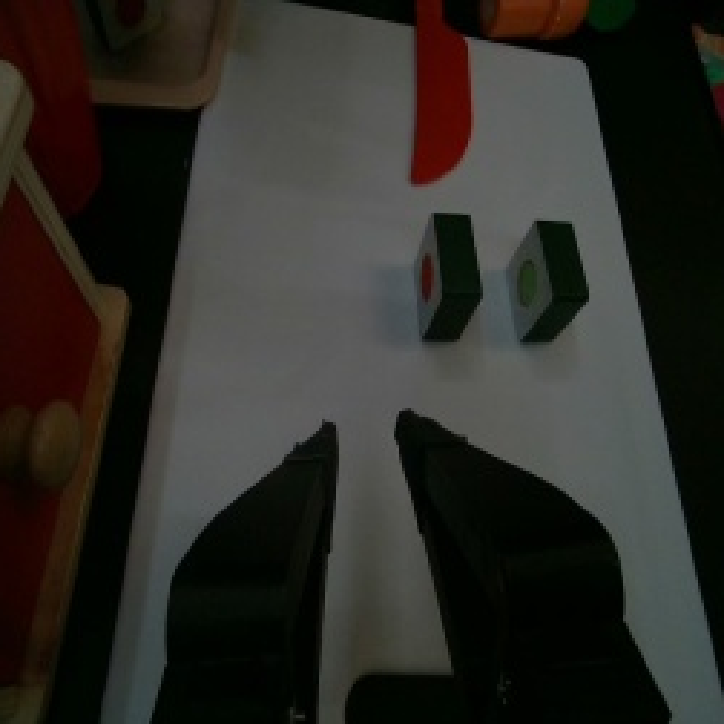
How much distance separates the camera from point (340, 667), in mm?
Depth: 188 mm.

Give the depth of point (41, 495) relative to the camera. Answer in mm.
The camera is 173 mm from point (41, 495).

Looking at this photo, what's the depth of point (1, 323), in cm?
I'd say 14 cm.

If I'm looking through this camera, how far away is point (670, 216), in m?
Estimated at 0.30 m.

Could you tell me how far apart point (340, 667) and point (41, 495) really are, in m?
It's about 0.13 m.

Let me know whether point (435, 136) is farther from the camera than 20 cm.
yes

